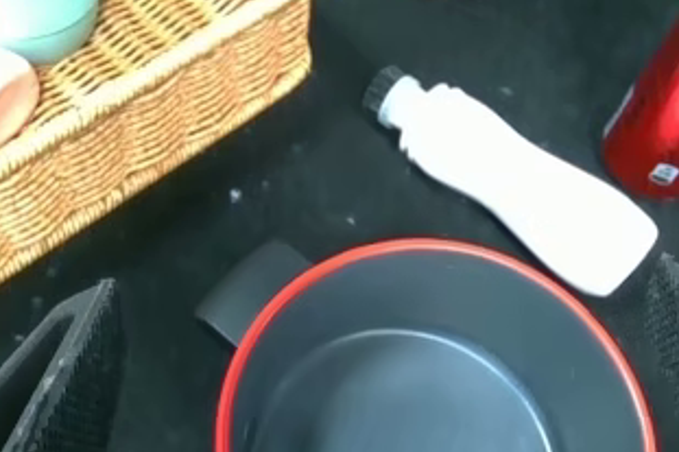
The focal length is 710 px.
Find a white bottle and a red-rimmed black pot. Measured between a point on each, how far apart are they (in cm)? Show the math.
White bottle: at (573, 219), depth ≈ 31.2 cm
Red-rimmed black pot: at (437, 450), depth ≈ 29.7 cm
Difference across the image ≈ 11.7 cm
Depth difference = 31.2 − 29.7 = 1.5 cm
Distance = √(difference across the image² + depth difference²) = √(11.7² + 1.5²) = 11.8 cm
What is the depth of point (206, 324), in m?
0.25
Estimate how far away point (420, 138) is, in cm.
33.1
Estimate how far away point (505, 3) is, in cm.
40.7
